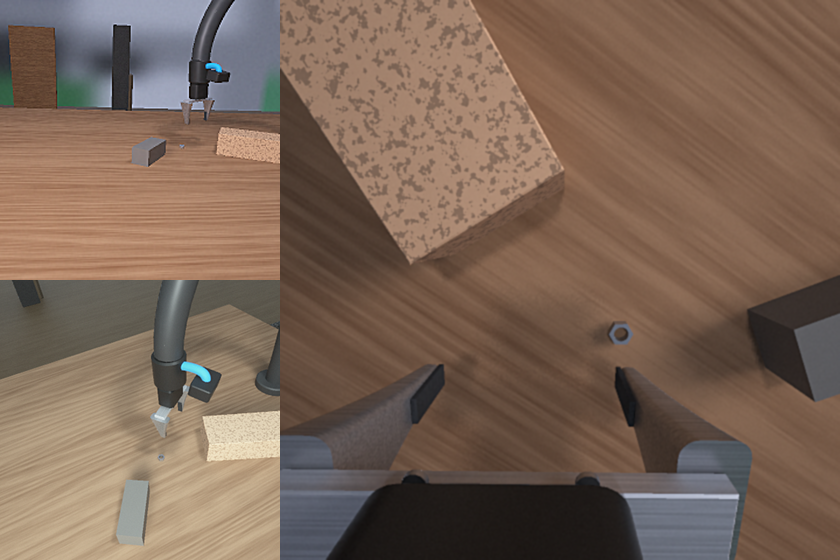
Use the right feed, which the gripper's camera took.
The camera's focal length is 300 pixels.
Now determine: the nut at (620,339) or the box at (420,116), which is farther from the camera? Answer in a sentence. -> Of the nut at (620,339) and the box at (420,116), the one farther from the camera is the nut.
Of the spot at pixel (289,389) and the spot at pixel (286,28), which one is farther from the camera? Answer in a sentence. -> Of the spot at pixel (286,28) and the spot at pixel (289,389), the more distant from the viewpoint is the spot at pixel (289,389).
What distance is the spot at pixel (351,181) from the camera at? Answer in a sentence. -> The estimated depth of the spot at pixel (351,181) from the camera is 0.176 m.
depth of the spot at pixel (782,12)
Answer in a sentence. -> From the viewpoint of this photo, the spot at pixel (782,12) is 0.158 m away.
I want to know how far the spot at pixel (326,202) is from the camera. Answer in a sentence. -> Looking through the camera, the spot at pixel (326,202) is about 0.179 m away.
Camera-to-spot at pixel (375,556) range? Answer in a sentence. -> The camera is separated from the spot at pixel (375,556) by 0.043 m.
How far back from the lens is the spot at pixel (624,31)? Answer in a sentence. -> The z-distance from the camera to the spot at pixel (624,31) is 0.161 m.
